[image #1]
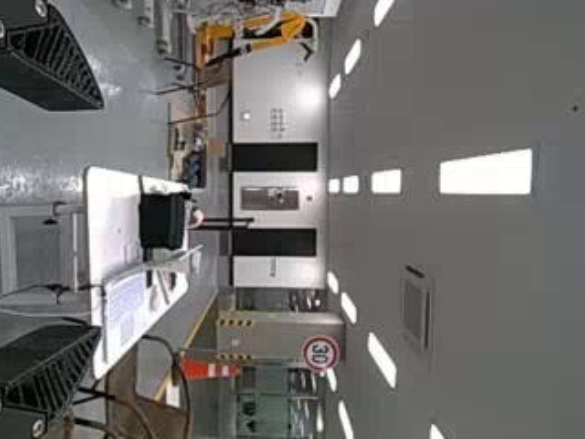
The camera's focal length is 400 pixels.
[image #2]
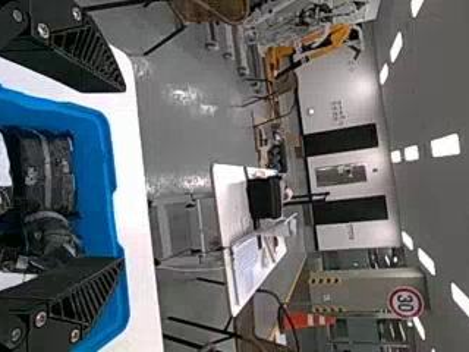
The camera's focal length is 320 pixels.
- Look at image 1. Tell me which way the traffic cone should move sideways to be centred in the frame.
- Right.
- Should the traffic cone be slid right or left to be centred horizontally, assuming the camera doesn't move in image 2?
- Left.
